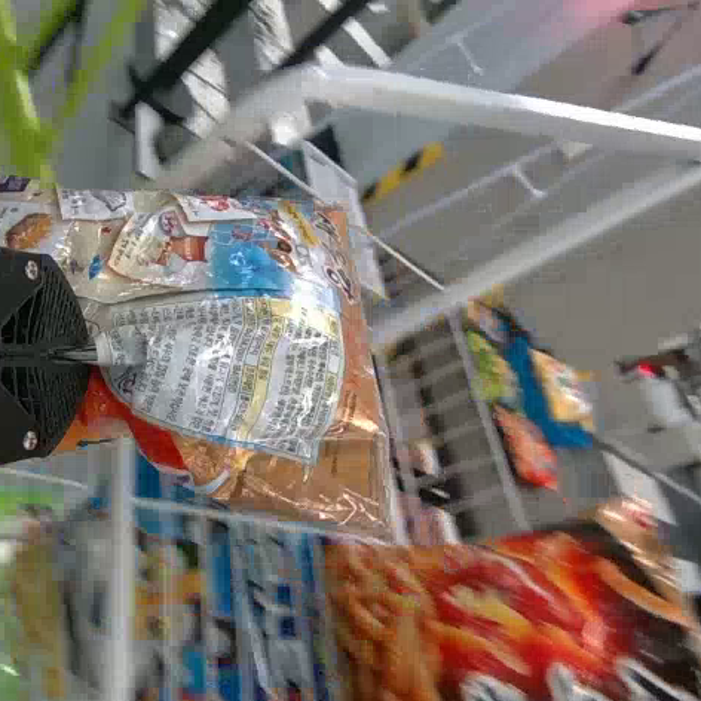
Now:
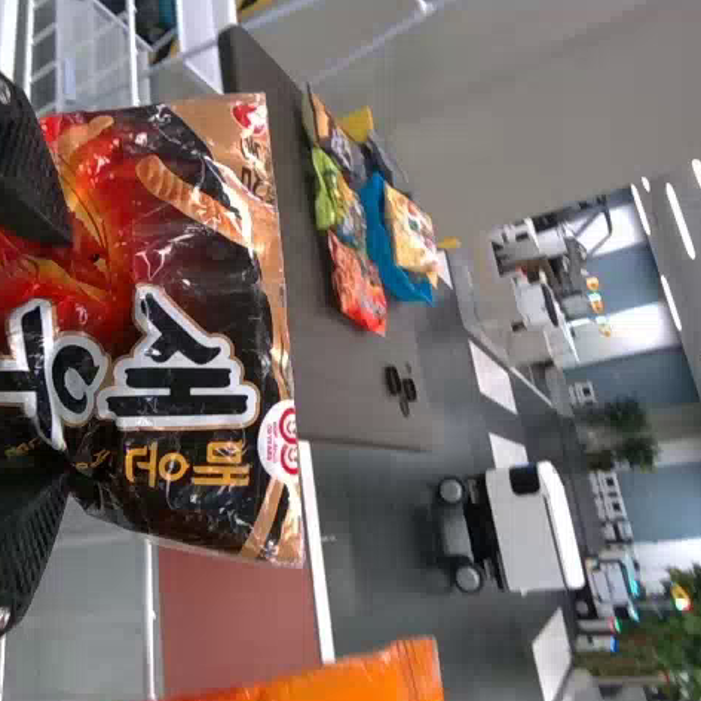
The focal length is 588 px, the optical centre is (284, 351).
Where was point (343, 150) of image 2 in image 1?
[488, 325]
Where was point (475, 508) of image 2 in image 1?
hidden
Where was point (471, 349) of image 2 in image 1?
[608, 461]
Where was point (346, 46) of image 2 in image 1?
[470, 232]
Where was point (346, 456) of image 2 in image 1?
hidden
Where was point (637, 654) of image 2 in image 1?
out of view
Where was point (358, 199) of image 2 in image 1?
[510, 366]
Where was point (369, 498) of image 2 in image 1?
hidden
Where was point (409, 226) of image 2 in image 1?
[559, 383]
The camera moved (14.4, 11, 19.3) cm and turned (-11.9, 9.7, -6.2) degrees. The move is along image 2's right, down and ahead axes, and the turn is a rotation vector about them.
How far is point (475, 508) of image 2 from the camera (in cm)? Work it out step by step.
Match in image 1: hidden, so can't triangulate
Estimated depth ≈ 362.1 cm
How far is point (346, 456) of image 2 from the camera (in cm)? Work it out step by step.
Match in image 1: hidden, so can't triangulate
Estimated depth ≈ 276.7 cm
